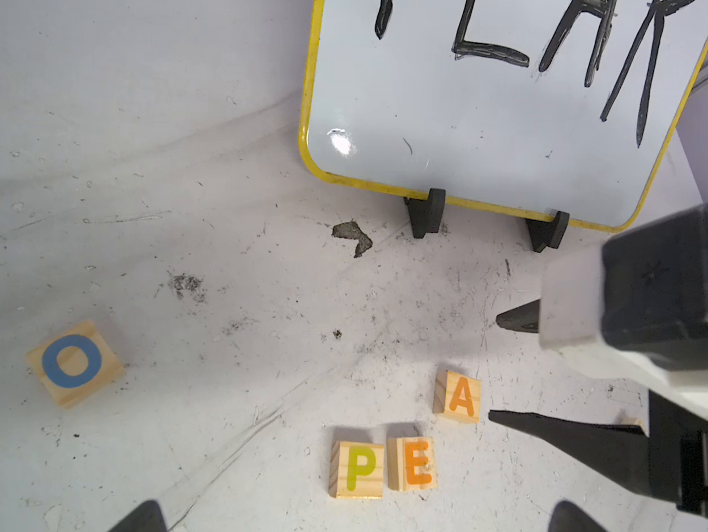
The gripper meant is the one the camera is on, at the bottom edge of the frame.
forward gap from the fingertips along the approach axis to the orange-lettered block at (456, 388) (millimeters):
158
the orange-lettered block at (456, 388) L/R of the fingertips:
right
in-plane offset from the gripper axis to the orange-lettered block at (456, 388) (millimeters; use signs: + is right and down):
68, 84
